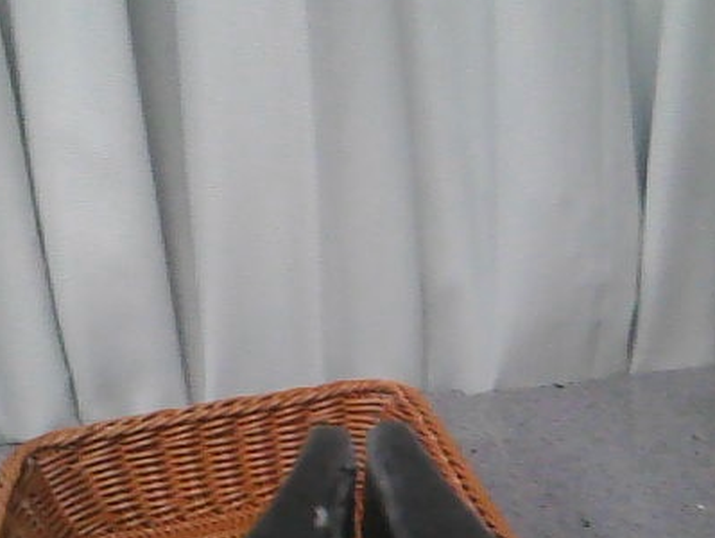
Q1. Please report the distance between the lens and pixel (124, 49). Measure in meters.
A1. 0.568 m.

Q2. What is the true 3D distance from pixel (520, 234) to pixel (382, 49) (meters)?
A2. 0.164 m.

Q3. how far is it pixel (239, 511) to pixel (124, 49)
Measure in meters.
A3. 0.298 m.

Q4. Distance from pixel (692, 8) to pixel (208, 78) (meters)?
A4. 0.332 m.

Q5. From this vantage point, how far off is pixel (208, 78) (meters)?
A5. 0.583 m.

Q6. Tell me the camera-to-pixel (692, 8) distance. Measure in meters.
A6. 0.612 m.

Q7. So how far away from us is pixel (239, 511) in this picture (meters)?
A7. 0.522 m.

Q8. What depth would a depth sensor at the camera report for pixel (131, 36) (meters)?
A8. 0.578 m.

